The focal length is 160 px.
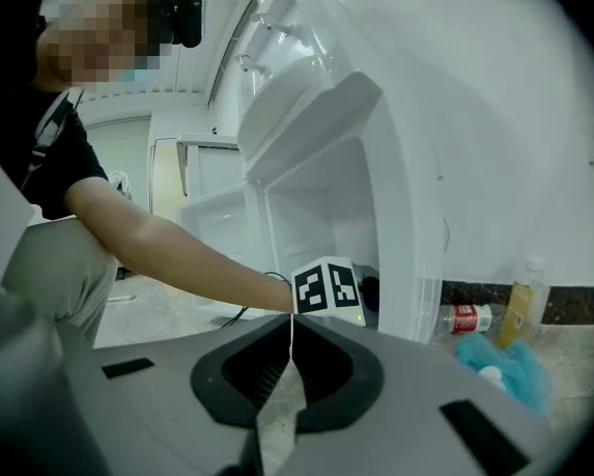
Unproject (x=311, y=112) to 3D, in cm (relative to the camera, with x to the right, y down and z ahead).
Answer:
(1.7, -13.1, 13.9)

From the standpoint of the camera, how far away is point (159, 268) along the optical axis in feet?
0.52

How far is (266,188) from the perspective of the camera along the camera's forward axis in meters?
0.33

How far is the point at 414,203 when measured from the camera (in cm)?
11.8

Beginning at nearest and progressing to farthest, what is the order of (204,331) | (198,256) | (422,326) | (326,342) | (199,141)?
(326,342) → (422,326) → (198,256) → (204,331) → (199,141)

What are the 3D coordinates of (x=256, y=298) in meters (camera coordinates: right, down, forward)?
(-0.054, 0.081, 0.198)

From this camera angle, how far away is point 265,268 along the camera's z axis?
346mm

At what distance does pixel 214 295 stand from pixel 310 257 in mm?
246

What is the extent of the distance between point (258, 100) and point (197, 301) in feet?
1.83

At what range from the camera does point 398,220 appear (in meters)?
0.13

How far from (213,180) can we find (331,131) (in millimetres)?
727

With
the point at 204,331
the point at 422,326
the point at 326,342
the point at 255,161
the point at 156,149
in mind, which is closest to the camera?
the point at 326,342

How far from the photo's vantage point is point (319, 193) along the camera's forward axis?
1.252 feet

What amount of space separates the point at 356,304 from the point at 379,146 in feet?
0.58

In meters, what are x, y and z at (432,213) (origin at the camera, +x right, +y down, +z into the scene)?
(0.114, -0.021, 0.109)

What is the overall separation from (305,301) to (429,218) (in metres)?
0.16

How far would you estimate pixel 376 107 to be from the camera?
0.381 ft

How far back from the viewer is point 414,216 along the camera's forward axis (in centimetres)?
11.9

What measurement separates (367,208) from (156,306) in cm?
97.2

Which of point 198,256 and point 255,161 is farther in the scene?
point 255,161

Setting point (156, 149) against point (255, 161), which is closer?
point (255, 161)

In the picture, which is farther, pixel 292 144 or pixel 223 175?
pixel 223 175

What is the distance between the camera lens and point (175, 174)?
1.75 m
